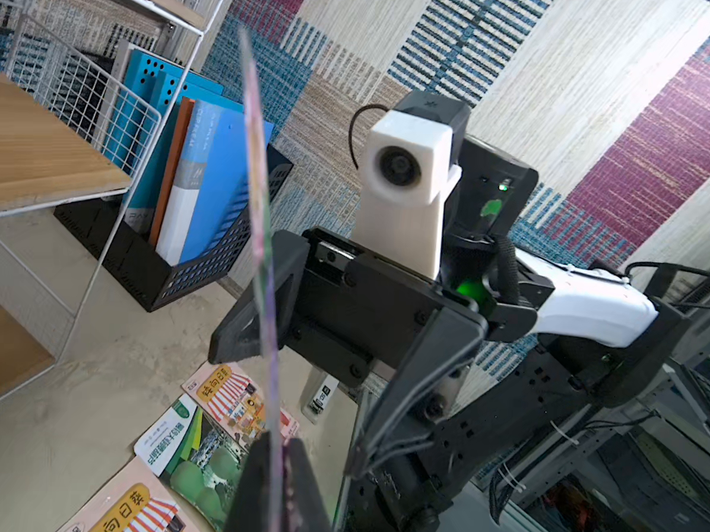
Depth to point (702,0), please. Answer in m. A rough figure will do. Digits only.
Answer: 0.63
How far from the camera would you say point (466,363) is, in m? A rough figure will do. Digits only.
Answer: 0.19
Give me the range from the camera to point (334,99). Answer in m. A rough figure will do. Digits only.
Answer: 0.74
Compare the depth of point (94,10) and point (487,3); which is closer to the camera?
Answer: point (94,10)
point (181,57) vs point (374,449), which is further away
Answer: point (181,57)
